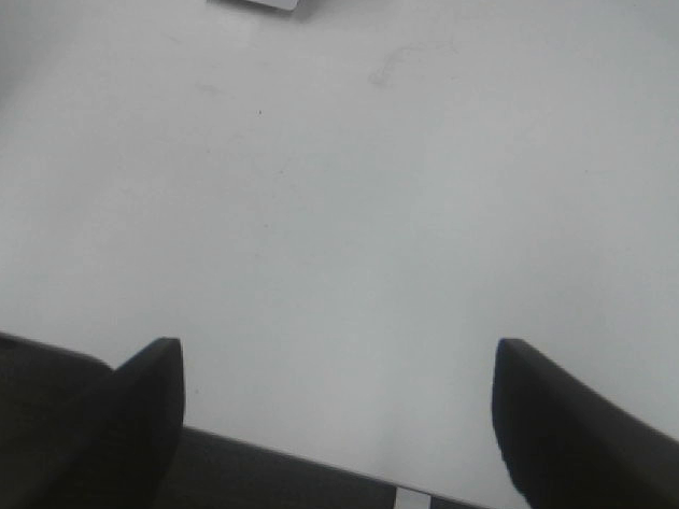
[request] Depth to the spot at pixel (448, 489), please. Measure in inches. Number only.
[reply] 12
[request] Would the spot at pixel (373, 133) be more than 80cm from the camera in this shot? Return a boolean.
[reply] False
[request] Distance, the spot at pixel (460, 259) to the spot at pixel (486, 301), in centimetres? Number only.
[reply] 3
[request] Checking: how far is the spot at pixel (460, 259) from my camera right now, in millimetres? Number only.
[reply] 379
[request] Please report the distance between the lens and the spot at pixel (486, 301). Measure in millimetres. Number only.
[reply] 366
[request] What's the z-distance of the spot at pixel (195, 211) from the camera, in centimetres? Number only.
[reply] 38
